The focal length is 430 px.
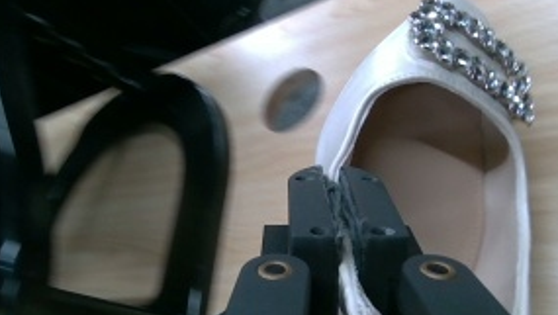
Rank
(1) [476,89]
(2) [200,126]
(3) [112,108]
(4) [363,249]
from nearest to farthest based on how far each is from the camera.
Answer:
(4) [363,249] → (1) [476,89] → (2) [200,126] → (3) [112,108]

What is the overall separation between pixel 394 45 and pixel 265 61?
0.181 metres

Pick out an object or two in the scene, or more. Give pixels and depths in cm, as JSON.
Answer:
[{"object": "satin white shoe", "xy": [429, 141], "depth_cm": 17.6}]

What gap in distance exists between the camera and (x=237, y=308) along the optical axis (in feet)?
0.207

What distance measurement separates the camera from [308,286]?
0.226 feet

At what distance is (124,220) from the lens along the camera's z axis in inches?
13.66

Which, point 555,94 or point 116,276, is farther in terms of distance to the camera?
point 116,276

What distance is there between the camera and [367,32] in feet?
0.891

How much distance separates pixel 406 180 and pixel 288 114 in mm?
125

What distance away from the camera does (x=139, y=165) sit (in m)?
0.371

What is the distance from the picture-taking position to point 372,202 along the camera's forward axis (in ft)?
0.308

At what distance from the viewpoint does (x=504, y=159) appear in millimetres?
169

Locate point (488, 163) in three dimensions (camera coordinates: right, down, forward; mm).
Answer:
(88, 3, 175)

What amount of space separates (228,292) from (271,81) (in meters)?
0.150

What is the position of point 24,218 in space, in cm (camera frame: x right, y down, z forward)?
(-10.3, 2.5, 17.4)

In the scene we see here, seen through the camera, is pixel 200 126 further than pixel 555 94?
Yes

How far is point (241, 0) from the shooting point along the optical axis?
59.96 inches

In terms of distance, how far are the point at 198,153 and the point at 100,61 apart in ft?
0.474
